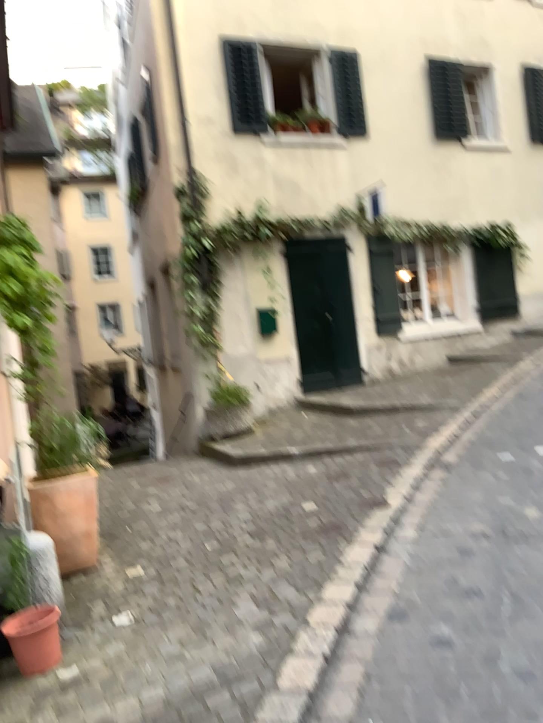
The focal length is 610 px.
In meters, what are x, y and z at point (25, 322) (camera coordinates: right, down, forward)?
(-1.63, -0.25, 4.01)

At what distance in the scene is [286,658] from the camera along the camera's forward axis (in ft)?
8.18

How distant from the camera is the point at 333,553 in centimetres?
348

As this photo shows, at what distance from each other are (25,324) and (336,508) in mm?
2443

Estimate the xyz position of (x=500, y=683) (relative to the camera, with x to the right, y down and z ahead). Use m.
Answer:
(0.82, 1.17, 2.18)

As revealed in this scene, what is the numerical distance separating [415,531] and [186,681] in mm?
1717

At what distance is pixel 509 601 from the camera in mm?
2727

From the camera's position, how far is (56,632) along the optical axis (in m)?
2.87

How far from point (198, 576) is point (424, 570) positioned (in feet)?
4.22

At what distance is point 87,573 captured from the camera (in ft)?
12.8

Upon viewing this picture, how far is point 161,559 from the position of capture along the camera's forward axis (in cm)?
392

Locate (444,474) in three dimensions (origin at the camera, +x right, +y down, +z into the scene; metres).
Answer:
(1.29, 0.87, 4.57)

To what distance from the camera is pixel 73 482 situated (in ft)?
12.9

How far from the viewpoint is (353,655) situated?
2.50 metres

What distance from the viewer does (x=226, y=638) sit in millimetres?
2748
